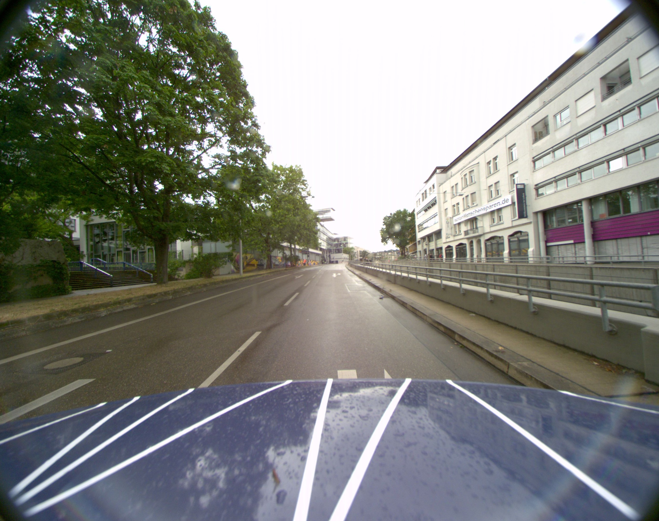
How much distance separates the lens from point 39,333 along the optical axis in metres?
5.98

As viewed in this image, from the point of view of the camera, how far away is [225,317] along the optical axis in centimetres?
733

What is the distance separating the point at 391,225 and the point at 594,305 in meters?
70.4

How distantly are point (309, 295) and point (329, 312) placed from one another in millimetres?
3538

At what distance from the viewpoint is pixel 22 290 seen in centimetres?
1293

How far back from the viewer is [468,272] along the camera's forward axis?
63.0 ft

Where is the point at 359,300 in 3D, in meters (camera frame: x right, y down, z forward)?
(1.18, 1.51, 9.42)

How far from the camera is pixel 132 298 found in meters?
10.1

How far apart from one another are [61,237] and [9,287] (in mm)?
31955

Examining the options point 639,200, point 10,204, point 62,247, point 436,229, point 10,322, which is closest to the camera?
point 10,322

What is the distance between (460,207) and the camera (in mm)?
40277

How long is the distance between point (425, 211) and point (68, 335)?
57.9 meters

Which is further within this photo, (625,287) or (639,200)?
(639,200)

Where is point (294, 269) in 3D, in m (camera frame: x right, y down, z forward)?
(-5.90, 0.96, 37.56)

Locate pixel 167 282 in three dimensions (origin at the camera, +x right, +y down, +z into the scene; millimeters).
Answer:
(-9643, 1147, 13672)

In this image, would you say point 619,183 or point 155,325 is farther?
point 619,183

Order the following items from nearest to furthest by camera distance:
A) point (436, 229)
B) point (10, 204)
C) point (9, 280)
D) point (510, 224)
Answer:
point (10, 204), point (9, 280), point (510, 224), point (436, 229)

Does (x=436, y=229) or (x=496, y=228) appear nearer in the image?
(x=496, y=228)

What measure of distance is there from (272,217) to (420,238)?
155 ft

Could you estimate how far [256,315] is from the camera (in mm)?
7467

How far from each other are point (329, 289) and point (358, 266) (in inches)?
633

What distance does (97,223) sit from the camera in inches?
1380

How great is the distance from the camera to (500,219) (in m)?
31.0
